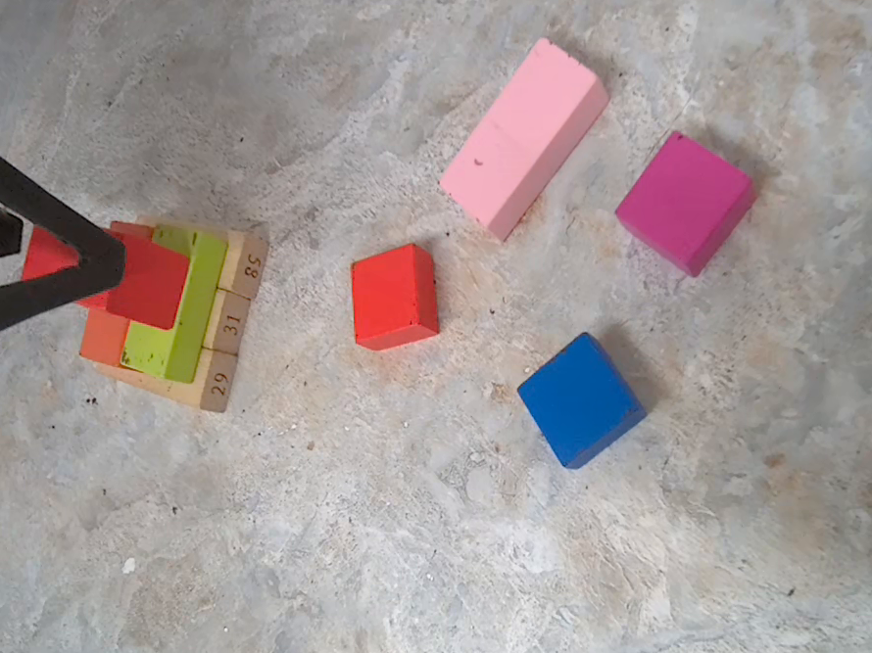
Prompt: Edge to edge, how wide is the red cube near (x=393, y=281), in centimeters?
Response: about 3.2 cm

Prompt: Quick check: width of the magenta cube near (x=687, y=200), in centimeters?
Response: about 3.2 cm

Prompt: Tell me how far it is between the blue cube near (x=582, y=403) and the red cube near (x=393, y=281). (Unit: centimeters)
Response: about 8.7 cm

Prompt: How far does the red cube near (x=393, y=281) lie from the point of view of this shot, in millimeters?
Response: about 245 mm

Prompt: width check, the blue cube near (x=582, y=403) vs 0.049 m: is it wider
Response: no

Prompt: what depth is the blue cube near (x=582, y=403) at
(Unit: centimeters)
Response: about 20.7 cm

